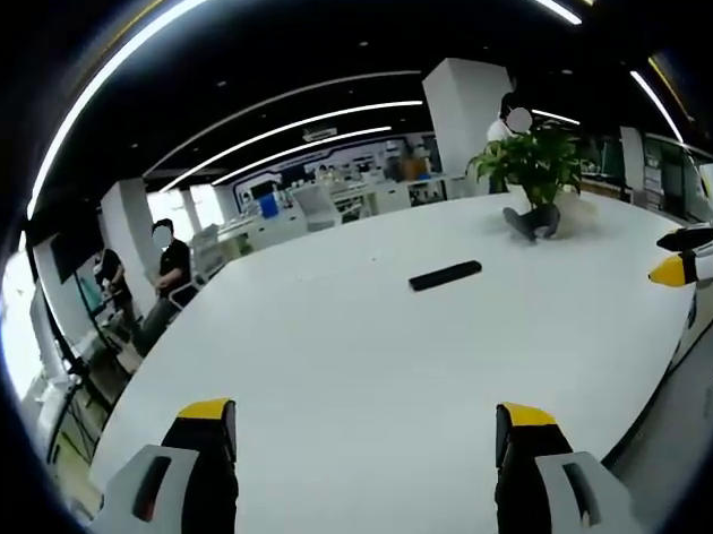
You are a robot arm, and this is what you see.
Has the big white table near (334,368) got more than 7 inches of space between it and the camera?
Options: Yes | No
Yes
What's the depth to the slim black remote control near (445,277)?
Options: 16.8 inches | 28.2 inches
16.8 inches
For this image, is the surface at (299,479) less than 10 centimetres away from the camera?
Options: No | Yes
No
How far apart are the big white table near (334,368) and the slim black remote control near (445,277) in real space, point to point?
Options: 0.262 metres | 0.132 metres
0.262 metres
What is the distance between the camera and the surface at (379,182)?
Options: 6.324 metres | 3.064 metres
3.064 metres
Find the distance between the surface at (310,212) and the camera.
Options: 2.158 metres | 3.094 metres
2.158 metres
